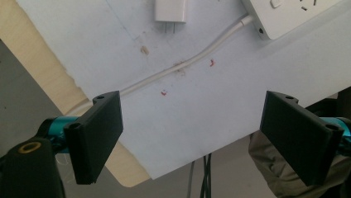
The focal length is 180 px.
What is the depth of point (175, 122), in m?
0.329
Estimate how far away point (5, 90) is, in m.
1.109
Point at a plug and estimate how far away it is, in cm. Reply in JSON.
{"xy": [170, 10], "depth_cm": 25.7}
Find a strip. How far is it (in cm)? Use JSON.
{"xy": [285, 16], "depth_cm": 23.6}
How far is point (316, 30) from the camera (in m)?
0.263
